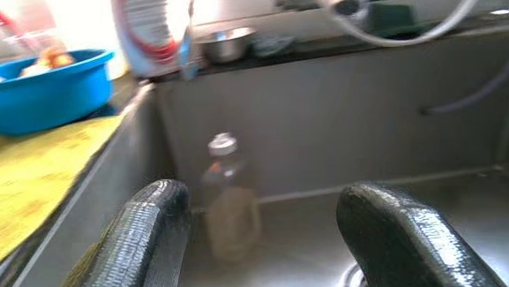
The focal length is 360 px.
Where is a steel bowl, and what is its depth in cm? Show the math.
Position in the image: (222, 46)
Edge pixels: (202, 50), (252, 42)
Size in pixels = √((252 − 202)² + (50 − 42)²) = 51 px
Real size ≈ 6.8 cm
Distance from the camera = focal length × real size / size in pixels = 360 × 6.8 / 51 = 48.0 cm
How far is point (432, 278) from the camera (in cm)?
6.1
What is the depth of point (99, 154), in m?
0.293
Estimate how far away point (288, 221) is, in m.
0.542
